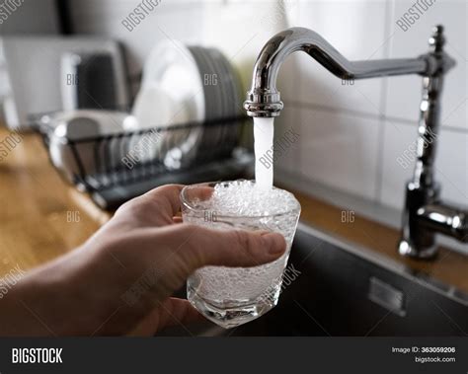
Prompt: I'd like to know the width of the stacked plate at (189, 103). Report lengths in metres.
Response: about 0.24 meters

